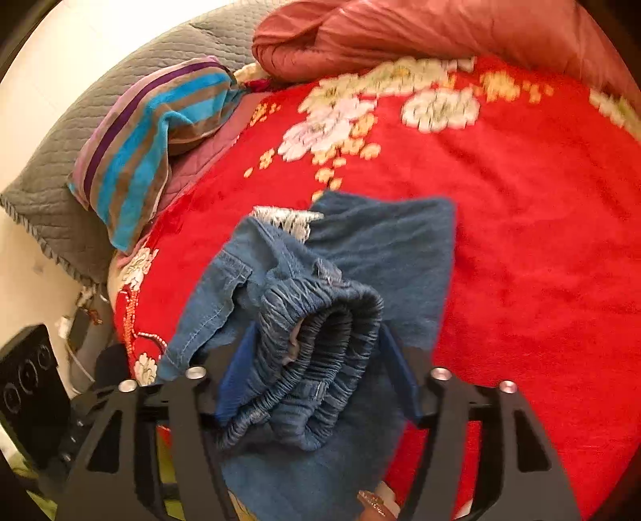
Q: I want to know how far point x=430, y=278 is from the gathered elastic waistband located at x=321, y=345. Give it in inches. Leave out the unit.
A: 2.8
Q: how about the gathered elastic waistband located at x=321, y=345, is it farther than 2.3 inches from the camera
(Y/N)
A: Y
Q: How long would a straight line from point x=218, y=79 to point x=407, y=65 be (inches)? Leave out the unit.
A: 20.8
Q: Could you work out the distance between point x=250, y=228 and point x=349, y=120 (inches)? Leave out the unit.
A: 8.9
